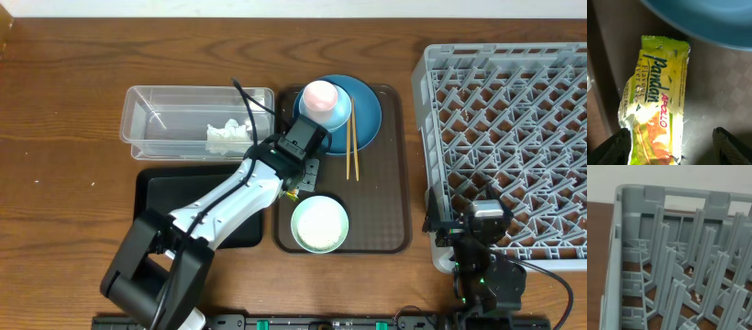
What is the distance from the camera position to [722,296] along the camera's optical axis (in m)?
0.373

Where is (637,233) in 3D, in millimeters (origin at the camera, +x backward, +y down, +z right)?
(-444, -20, -48)

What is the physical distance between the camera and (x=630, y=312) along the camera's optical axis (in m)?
0.330

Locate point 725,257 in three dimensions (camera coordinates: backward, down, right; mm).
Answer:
(-334, 10, 57)

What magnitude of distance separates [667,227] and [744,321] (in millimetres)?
141

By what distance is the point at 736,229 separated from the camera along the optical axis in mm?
434

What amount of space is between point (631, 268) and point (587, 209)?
220 millimetres

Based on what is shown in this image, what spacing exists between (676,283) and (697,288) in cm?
13.4

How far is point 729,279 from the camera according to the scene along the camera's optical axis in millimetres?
444

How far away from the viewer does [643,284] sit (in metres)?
0.372

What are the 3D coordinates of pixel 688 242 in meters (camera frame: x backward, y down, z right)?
(-0.463, -0.008, 0.026)

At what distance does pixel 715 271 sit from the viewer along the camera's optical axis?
1.120 feet

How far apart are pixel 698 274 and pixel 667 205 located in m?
0.245

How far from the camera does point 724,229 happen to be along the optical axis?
456 millimetres

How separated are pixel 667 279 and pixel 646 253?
10.4 cm

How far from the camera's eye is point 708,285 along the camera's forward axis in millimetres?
350

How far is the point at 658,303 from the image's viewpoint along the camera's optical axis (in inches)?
13.87
